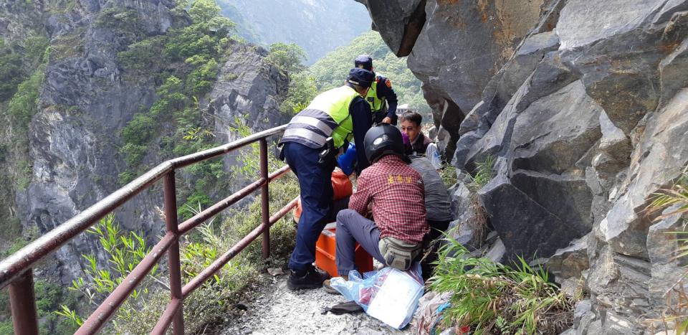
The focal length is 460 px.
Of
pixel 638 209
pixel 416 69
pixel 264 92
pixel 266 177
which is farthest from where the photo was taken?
pixel 264 92

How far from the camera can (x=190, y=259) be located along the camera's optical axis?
3416mm

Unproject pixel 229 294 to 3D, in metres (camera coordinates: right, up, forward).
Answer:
(-0.80, -0.89, 3.19)

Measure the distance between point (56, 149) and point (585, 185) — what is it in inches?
1623

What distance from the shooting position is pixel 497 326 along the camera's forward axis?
232 centimetres

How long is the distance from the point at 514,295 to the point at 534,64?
5.94ft

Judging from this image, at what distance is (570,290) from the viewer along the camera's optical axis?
2.29 meters

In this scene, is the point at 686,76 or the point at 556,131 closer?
the point at 686,76

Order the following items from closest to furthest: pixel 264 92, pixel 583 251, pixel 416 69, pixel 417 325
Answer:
pixel 583 251 → pixel 417 325 → pixel 416 69 → pixel 264 92

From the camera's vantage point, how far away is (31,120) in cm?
3712

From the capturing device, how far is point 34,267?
3.56 ft

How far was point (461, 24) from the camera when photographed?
4645 mm

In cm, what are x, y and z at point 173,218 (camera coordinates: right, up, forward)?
(-88, -26, 234)

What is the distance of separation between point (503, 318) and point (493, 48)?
3038mm

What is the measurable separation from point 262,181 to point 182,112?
3368 cm

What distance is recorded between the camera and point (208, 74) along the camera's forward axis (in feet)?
113

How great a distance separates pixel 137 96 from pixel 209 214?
38579 millimetres

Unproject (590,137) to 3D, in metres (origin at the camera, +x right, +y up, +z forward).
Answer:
(1.27, 0.15, 2.34)

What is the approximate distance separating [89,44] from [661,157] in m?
43.1

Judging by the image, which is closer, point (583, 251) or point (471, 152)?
point (583, 251)

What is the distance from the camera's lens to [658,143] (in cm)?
160

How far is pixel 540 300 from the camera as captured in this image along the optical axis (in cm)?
227

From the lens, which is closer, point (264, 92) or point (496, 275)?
point (496, 275)
